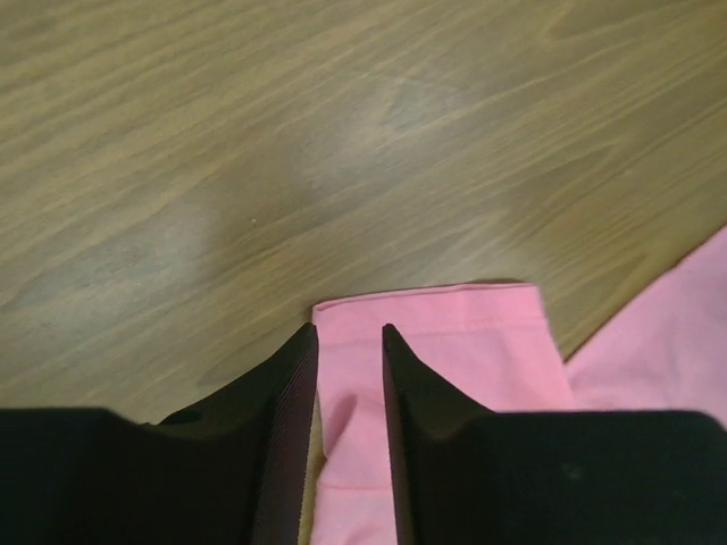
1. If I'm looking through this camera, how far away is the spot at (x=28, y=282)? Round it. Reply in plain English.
It's 0.19 m away.
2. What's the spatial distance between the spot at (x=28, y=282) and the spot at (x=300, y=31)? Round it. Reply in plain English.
It comes to 0.16 m.
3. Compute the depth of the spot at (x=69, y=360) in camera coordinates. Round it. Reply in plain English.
0.20 m from the camera.
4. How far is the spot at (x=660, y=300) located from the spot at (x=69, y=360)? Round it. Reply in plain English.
Somewhere around 0.34 m.
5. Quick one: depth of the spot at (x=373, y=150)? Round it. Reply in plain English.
Maybe 0.22 m.
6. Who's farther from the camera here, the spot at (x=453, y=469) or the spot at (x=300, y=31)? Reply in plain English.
My answer is the spot at (x=300, y=31).
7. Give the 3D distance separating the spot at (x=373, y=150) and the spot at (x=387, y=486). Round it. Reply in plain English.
About 0.18 m apart.
